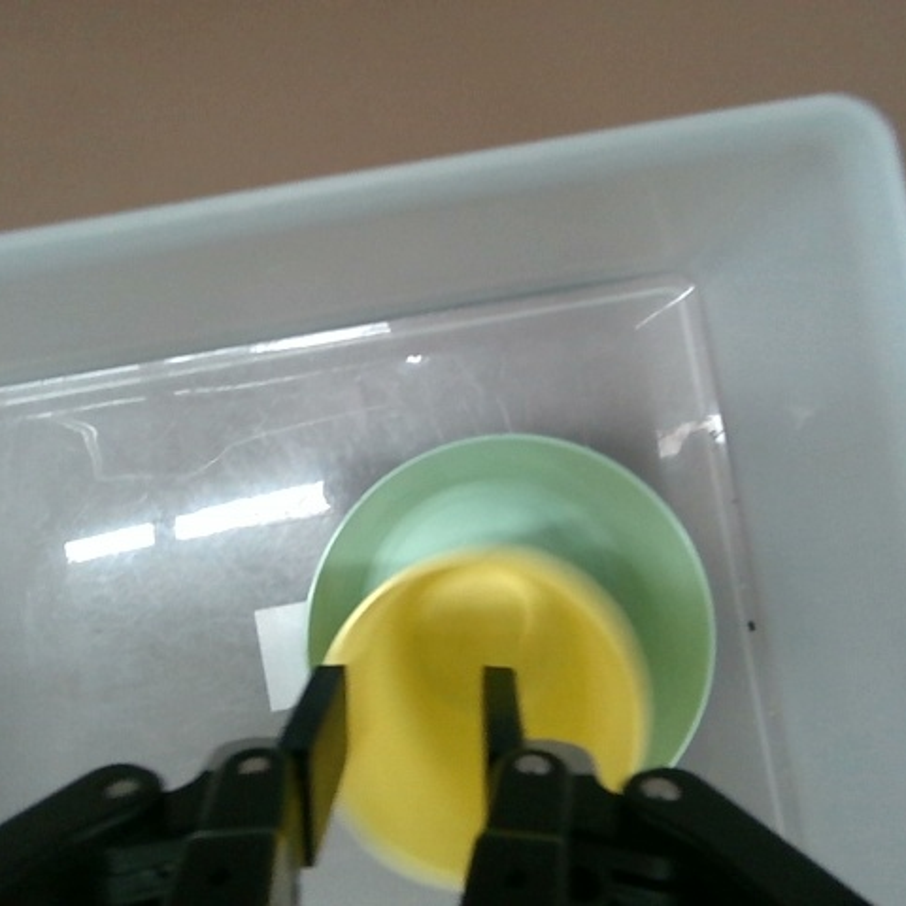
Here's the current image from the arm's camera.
To center the gripper's aim on the mint-green bowl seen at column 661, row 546, which vertical direction in the camera picture? up
Is the gripper going to be short of the mint-green bowl even after moving 10 cm in the direction it points? Yes or no? No.
how far is the small white label in front of gripper along the direction its pointing
(in centimeters) Just the number. 9.0
